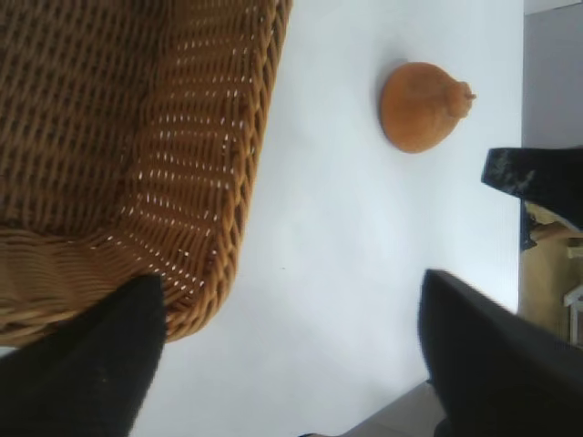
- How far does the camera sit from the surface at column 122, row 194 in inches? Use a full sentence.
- The scene depth at the surface at column 122, row 194 is 10.5 inches.
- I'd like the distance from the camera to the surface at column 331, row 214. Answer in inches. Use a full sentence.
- The scene depth at the surface at column 331, row 214 is 16.4 inches.
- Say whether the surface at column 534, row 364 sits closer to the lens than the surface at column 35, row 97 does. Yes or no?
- yes
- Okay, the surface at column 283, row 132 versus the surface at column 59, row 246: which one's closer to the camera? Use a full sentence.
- Checking the surface at column 283, row 132 against the surface at column 59, row 246, the one with less depth is the surface at column 59, row 246.
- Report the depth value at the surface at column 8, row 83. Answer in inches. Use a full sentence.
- In camera coordinates, the surface at column 8, row 83 has a depth of 8.9 inches.
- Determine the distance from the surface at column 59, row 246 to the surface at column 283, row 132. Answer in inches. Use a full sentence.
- The estimated distance from the surface at column 283, row 132 to the surface at column 59, row 246 is 7.4 inches.
